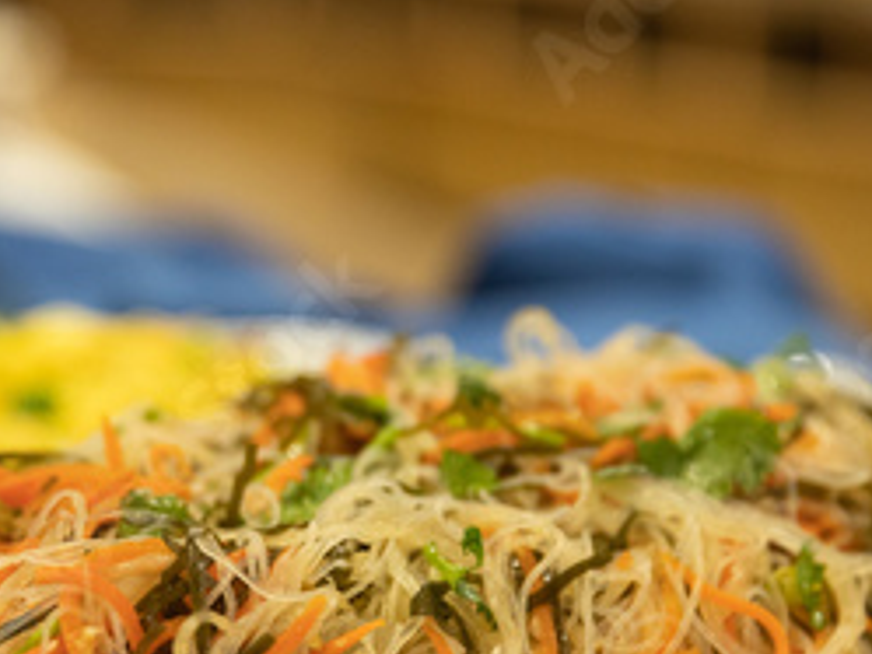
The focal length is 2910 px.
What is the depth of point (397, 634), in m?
0.560
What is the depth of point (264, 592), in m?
0.554
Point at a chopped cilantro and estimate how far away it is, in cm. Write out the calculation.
Position in the image: (716, 452)
Edge pixels: (642, 459), (779, 445)
Span in the image = sqrt((779 - 642)^2 + (459 - 445)^2) = 138 px
Actual span: about 3.0 cm
Depth = focal length * actual span / span in the image = 2910 * 3.0 / 138 = 63.3 cm
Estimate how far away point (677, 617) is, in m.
0.581
